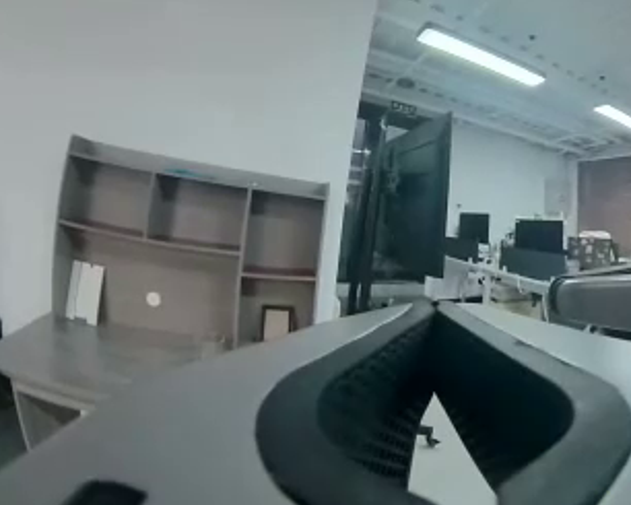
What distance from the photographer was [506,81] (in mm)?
2532

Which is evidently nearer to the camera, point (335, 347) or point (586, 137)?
point (335, 347)

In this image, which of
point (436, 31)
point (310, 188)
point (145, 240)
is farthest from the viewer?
point (436, 31)

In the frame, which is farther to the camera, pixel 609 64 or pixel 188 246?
pixel 609 64

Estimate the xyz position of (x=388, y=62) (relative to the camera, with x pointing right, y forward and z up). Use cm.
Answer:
(61.8, 256.8, 180.7)

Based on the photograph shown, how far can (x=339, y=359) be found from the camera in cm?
8.6

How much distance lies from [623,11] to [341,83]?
2234mm

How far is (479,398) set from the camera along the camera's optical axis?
87 mm

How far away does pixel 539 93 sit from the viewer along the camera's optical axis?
2554 mm

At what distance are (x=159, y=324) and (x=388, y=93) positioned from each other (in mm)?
3298

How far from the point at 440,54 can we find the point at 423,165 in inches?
76.93

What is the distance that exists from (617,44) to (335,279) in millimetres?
2927

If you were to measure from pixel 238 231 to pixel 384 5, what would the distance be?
1.935 metres

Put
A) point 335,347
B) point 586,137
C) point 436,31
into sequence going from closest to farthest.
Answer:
1. point 335,347
2. point 436,31
3. point 586,137

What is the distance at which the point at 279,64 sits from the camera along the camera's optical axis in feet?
3.644

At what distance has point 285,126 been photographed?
1.158 meters

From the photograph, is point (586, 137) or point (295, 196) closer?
point (295, 196)

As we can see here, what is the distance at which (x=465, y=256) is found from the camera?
11.158 feet

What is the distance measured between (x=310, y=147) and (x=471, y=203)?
3186 mm

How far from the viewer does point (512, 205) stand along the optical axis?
3736mm

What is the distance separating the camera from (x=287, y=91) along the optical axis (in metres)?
1.134

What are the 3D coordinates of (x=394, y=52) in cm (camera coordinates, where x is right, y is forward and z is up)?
(65.7, 246.7, 187.0)

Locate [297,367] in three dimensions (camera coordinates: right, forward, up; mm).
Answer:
(-5, 85, -29)
